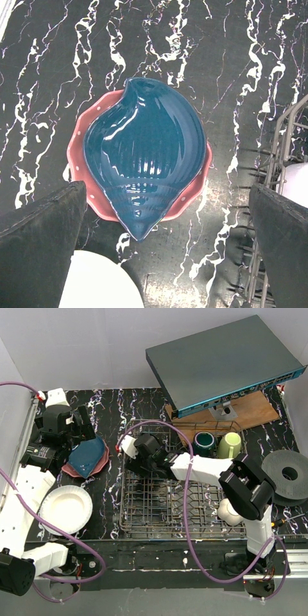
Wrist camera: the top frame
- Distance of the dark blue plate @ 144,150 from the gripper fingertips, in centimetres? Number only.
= 21.7
